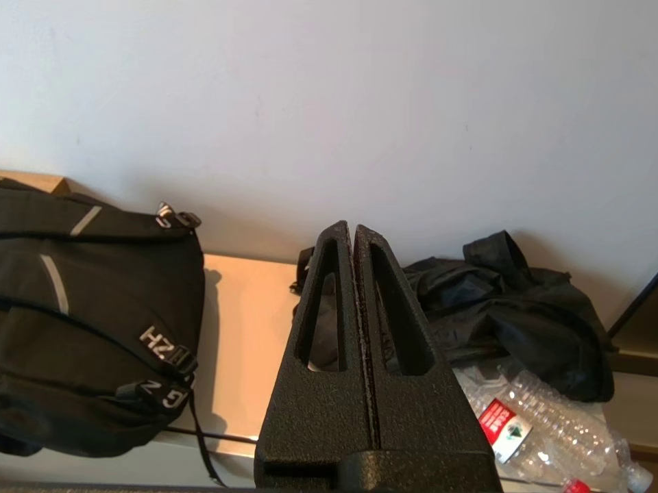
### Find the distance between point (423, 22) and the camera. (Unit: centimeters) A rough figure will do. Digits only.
53

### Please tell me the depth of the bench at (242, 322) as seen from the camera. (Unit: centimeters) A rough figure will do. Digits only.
74

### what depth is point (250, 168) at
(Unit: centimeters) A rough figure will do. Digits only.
71

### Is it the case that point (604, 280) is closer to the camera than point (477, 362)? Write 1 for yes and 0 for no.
0

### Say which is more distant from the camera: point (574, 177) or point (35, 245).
point (574, 177)

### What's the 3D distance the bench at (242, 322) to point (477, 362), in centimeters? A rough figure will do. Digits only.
37

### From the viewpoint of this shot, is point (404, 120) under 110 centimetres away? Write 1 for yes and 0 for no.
1

